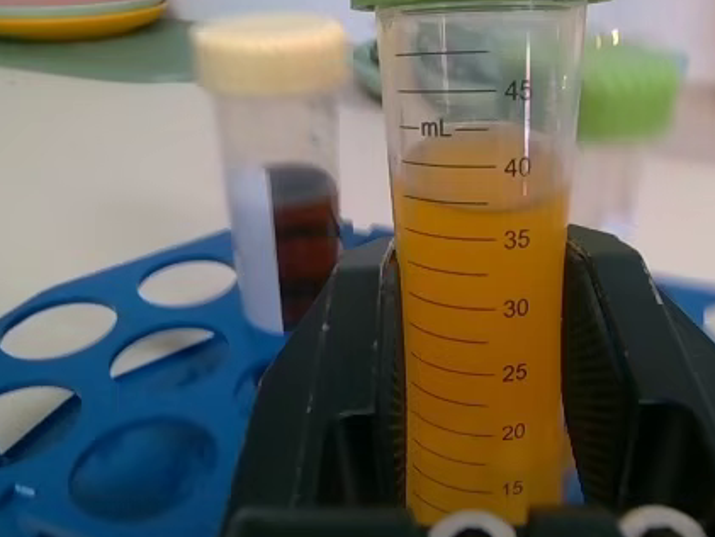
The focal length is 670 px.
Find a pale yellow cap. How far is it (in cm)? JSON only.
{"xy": [257, 53], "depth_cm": 13.8}
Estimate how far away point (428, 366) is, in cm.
9.3
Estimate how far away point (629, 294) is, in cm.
8.0
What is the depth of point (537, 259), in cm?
8.7
